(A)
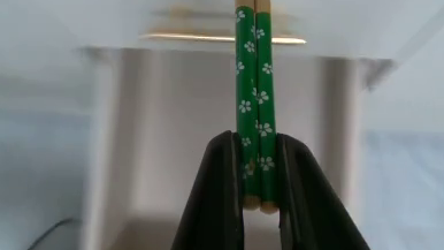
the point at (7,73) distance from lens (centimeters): 63
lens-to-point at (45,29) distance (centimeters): 45
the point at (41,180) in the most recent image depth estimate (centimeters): 104
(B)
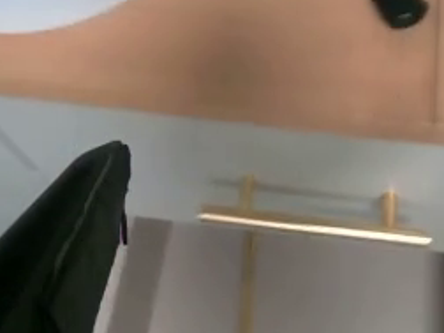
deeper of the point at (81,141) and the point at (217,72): point at (81,141)
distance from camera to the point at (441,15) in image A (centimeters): 37
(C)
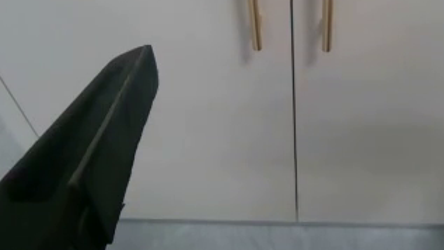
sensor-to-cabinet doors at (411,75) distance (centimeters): 56
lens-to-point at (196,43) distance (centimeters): 57
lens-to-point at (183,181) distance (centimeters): 81
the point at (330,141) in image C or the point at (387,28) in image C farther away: point at (330,141) in image C
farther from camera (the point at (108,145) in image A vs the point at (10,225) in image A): point at (10,225) in image A
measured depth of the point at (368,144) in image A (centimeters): 99
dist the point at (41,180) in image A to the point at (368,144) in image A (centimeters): 89
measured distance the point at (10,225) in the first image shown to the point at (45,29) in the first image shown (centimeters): 80
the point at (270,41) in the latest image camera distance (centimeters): 55
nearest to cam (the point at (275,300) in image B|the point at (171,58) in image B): point at (171,58) in image B
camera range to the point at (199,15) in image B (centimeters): 29
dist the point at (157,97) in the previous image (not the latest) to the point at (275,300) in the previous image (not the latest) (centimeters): 42
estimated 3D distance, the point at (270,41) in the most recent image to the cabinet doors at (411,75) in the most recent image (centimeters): 19
